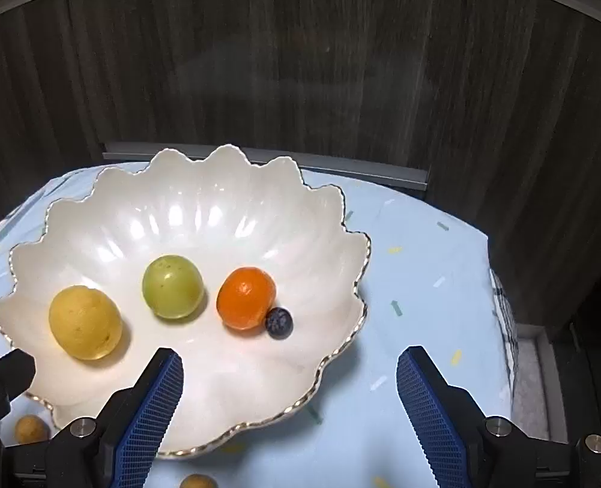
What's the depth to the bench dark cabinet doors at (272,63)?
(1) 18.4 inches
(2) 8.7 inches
(1)

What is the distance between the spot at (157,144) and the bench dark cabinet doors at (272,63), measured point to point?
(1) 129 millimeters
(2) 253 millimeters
(2)

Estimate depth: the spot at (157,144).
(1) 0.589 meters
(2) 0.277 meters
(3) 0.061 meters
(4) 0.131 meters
(1)

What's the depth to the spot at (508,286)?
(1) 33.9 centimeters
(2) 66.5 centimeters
(2)

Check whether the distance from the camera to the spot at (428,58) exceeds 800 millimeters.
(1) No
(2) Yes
(1)

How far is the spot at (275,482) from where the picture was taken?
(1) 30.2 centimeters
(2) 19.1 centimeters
(2)

